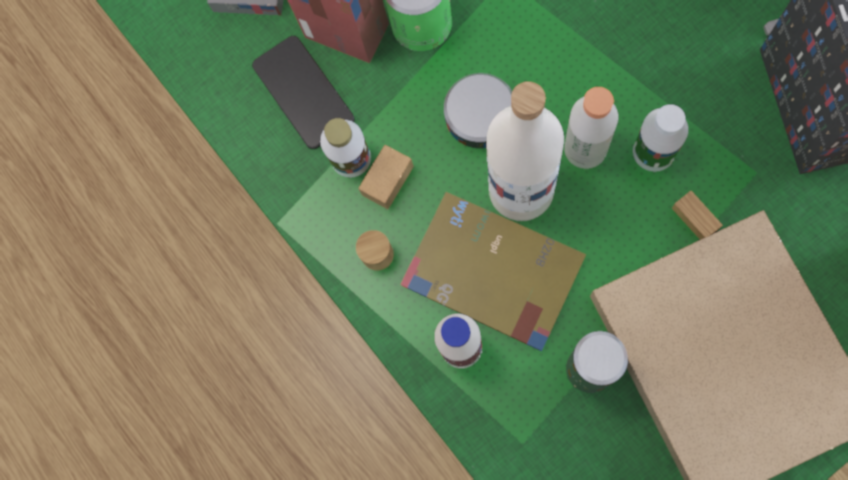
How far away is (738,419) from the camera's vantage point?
3.412 feet

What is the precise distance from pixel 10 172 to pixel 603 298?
135.8 cm

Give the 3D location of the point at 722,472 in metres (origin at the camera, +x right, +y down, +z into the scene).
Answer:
(0.315, 0.245, 1.029)

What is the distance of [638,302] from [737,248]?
12.5 centimetres

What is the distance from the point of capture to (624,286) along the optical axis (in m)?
1.080

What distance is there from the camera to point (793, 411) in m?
1.037

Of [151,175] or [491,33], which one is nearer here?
[491,33]

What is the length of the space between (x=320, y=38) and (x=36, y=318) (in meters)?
1.006

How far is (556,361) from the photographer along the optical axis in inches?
43.52

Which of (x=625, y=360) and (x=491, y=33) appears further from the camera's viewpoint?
(x=491, y=33)

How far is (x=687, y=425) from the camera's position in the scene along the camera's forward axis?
3.421 ft

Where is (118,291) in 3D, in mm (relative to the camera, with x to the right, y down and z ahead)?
(-588, 99, 1878)

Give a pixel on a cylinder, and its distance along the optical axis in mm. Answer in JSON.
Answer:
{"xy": [374, 250], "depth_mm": 1107}

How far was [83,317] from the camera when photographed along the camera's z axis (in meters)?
1.872

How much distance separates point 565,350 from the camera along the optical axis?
3.633ft

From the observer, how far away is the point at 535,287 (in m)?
1.116

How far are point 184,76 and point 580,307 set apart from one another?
56.3cm

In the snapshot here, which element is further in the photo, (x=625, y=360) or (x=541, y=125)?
(x=625, y=360)
